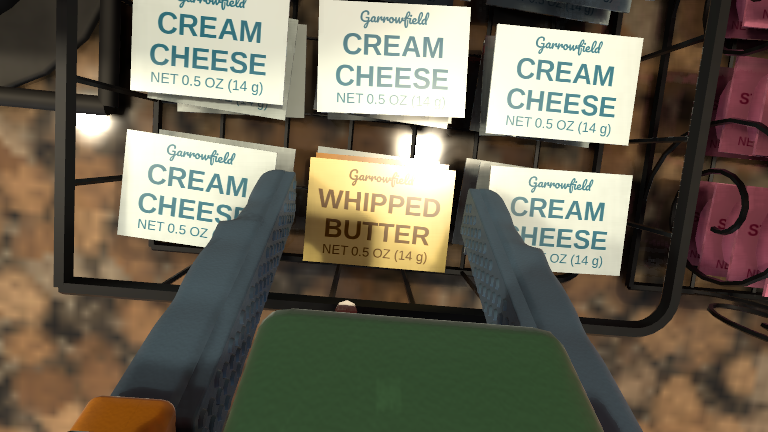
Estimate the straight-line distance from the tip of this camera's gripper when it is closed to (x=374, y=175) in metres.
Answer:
0.009

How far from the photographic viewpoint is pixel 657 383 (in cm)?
24.1

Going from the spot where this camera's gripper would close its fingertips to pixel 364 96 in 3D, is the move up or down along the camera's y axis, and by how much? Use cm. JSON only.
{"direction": "up", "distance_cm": 3.5}

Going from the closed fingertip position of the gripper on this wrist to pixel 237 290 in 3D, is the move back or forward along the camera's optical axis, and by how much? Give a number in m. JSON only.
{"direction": "back", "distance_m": 0.065}

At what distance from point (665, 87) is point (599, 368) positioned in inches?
7.01

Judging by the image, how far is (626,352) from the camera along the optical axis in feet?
0.781

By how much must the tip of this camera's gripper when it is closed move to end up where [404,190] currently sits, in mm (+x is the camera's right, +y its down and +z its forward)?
(8, -4, 2)

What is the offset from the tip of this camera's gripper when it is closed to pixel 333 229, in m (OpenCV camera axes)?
(-0.016, 0.009, 0.003)

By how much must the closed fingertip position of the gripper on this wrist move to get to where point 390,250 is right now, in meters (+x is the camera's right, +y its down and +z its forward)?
(0.003, 0.017, 0.005)

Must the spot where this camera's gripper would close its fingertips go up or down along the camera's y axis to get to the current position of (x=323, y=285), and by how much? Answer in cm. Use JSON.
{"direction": "down", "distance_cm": 3.7}

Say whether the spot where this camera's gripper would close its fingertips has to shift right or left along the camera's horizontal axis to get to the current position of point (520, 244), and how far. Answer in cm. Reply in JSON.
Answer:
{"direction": "right", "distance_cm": 3.8}

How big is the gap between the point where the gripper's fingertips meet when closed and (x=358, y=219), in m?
0.010

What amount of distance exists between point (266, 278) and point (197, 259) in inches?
0.69

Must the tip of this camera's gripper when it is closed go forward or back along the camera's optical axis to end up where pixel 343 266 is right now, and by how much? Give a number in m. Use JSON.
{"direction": "forward", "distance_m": 0.059}

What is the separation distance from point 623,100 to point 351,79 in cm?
9.3

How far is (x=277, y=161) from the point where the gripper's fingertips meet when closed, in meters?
0.044

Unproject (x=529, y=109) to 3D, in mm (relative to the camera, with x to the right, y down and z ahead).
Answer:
(50, -36, 169)

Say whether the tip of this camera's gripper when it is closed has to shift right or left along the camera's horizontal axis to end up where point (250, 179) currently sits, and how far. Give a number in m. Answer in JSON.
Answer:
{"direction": "left", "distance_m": 0.044}

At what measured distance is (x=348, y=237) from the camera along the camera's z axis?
0.564 ft

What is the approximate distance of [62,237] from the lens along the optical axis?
0.497 feet
